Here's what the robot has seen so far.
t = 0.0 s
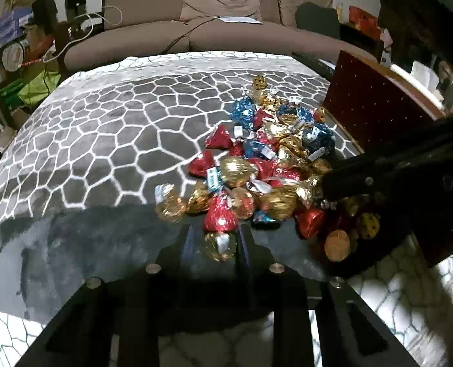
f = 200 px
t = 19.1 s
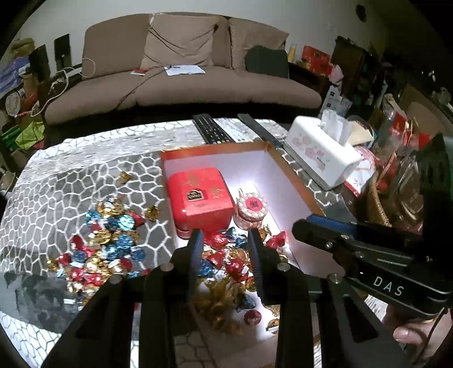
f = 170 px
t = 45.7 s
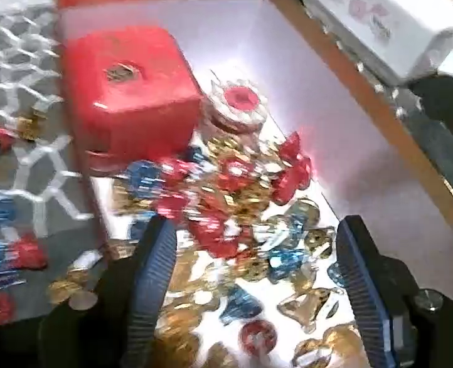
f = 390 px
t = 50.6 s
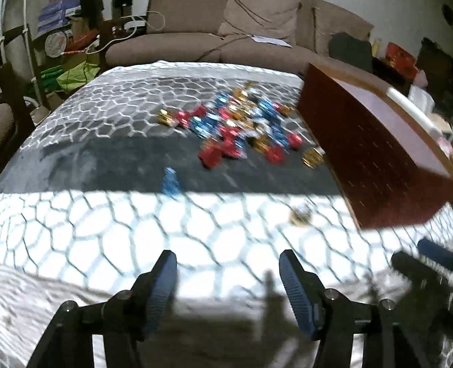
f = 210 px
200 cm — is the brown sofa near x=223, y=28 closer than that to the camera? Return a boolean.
true
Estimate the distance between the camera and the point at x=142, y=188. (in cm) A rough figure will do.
18
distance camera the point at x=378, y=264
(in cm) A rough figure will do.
15
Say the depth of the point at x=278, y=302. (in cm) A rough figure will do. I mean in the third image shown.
22
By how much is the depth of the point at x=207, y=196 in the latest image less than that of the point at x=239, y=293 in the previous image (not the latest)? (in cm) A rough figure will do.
3
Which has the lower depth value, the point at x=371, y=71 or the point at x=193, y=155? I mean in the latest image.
point at x=193, y=155
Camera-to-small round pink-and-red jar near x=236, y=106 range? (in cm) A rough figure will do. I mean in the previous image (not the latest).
25
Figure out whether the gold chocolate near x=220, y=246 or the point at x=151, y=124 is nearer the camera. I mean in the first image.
gold chocolate near x=220, y=246
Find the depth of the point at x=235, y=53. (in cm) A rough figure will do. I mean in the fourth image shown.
83
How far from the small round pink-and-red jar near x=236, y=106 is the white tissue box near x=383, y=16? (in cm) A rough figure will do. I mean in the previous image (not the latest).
21
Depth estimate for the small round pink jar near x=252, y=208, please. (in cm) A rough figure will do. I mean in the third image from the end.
24
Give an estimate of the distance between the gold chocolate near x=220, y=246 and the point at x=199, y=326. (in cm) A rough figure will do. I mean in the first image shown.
5
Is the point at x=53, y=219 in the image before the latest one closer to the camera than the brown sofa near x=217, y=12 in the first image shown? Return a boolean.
true
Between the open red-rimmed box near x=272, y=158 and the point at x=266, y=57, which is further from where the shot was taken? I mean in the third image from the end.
point at x=266, y=57
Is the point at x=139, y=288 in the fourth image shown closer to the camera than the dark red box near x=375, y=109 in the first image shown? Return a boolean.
true
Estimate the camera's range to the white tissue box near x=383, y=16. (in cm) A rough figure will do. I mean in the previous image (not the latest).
34
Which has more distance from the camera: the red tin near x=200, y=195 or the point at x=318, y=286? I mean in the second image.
red tin near x=200, y=195
